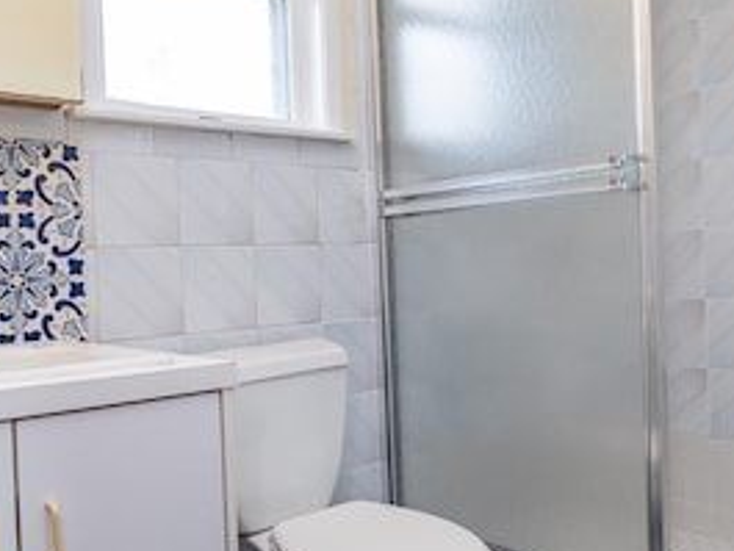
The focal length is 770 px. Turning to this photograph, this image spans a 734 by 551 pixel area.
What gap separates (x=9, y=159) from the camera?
152 cm

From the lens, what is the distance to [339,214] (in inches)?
84.5

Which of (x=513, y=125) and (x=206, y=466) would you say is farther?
(x=513, y=125)

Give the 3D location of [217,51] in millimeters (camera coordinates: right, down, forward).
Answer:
(-412, -602, 2053)

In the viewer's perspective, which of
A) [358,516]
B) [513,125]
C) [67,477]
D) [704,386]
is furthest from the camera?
[704,386]

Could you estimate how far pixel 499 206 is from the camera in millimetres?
1962

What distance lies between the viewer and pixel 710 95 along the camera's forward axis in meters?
2.45

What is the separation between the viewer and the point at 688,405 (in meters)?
2.51

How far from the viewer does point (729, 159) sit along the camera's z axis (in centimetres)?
241

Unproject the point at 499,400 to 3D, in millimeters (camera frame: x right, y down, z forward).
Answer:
(327, 320, 1996)

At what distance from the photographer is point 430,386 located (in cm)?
216

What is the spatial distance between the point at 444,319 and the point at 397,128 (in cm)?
55

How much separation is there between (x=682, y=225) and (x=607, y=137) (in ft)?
2.97

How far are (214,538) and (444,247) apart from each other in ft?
3.68

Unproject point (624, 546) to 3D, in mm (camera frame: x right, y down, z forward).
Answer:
(562, 608, 1769)

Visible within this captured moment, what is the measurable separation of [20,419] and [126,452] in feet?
0.54

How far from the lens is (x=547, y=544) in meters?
1.91

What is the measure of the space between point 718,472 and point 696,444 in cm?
10

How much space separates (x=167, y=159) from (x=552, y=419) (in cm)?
110

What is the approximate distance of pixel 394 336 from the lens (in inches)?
88.1

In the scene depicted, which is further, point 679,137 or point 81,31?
point 679,137

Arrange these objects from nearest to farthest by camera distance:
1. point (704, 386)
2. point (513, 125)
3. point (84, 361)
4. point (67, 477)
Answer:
1. point (67, 477)
2. point (84, 361)
3. point (513, 125)
4. point (704, 386)

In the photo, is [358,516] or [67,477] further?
[358,516]
